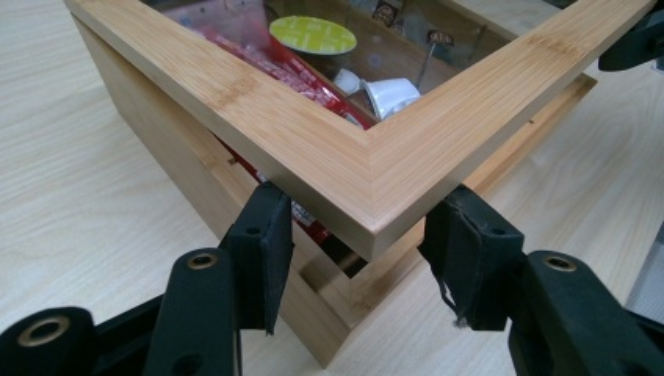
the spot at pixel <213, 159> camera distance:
14.0 cm
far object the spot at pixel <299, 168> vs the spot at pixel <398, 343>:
the spot at pixel <398, 343>
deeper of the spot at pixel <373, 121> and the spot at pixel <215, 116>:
the spot at pixel <373, 121>
